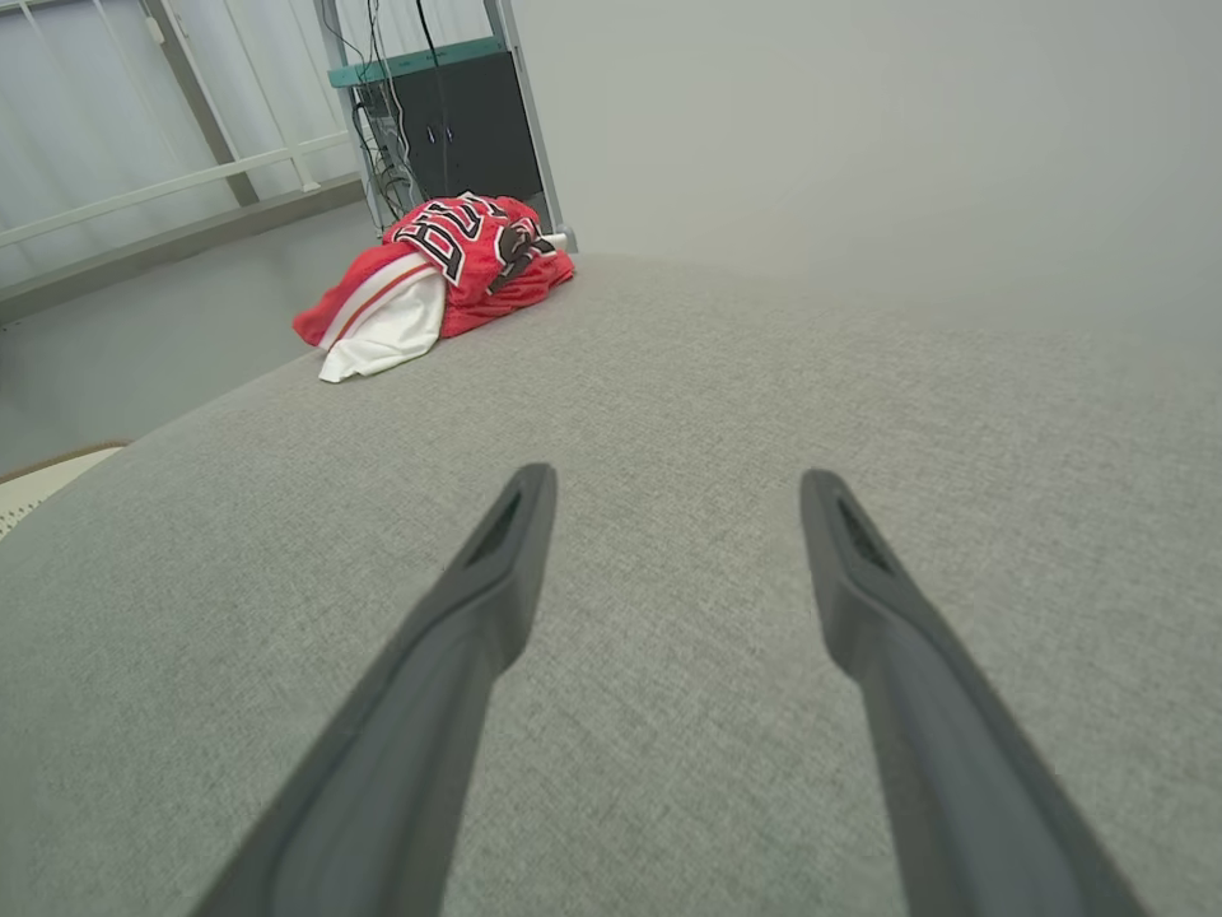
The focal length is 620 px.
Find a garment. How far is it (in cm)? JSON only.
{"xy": [465, 265], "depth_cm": 40.2}
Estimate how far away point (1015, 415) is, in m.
0.258
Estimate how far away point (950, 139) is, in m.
0.587
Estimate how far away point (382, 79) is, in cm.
174.1
